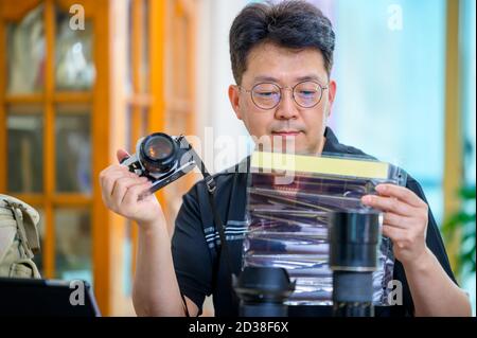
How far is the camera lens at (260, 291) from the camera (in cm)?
160.3
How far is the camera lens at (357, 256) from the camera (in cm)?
157.3
